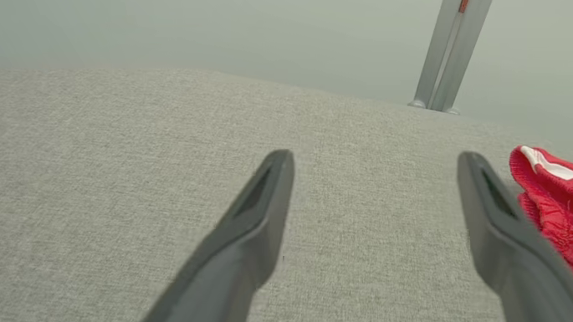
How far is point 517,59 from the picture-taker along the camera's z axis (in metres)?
0.662

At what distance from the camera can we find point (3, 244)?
0.245m

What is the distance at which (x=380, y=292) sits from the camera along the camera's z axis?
0.230 meters

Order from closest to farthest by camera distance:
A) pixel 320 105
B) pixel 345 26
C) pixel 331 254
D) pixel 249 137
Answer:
pixel 331 254
pixel 249 137
pixel 320 105
pixel 345 26

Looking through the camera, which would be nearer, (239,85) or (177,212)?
(177,212)

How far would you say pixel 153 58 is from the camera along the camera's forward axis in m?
0.776

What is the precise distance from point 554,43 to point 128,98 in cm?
66.9

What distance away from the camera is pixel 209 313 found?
7.0cm

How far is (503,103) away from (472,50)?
127mm

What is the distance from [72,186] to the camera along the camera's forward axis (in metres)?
0.283

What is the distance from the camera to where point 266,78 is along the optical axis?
76.5 cm

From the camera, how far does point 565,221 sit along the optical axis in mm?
232

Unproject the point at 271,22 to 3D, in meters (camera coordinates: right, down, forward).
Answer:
(-0.025, -0.239, 0.705)

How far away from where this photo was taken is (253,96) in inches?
16.28

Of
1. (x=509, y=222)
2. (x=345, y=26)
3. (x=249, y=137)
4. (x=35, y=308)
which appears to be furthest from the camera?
(x=345, y=26)

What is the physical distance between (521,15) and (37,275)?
0.718 m

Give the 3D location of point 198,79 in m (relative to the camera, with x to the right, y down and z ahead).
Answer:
(-0.088, -0.084, 0.438)

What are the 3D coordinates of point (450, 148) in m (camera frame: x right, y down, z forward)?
(0.153, -0.011, 0.363)

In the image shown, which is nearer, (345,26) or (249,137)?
(249,137)

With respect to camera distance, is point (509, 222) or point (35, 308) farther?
point (35, 308)

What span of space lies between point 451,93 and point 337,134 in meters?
0.456

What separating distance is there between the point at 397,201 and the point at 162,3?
590 millimetres

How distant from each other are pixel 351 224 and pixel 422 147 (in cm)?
13.1
